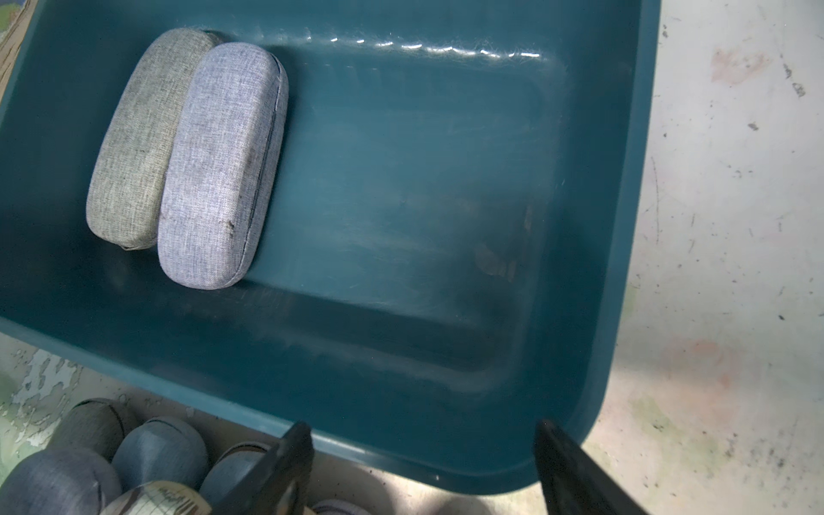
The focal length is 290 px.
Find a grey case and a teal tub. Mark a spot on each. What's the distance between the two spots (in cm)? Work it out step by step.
Grey case: pixel (233, 116), depth ≈ 18.6 cm
Teal tub: pixel (416, 324), depth ≈ 18.8 cm
Gap in the image plane ≈ 17.2 cm
Depth gap = 18.8 − 18.6 = 0.2 cm
Total distance = √(gap in the image plane² + depth gap²) = √(17.2² + 0.2²) = 17.2 cm
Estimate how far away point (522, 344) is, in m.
0.175
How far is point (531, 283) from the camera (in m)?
0.180
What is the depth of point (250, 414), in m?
0.125
